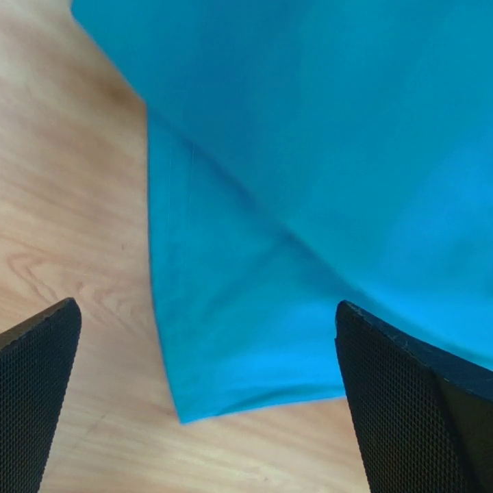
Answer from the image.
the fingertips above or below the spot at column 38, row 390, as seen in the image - Above.
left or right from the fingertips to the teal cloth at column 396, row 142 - Right.
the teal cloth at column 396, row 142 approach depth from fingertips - 7.0 centimeters.
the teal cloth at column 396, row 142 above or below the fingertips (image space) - Above.
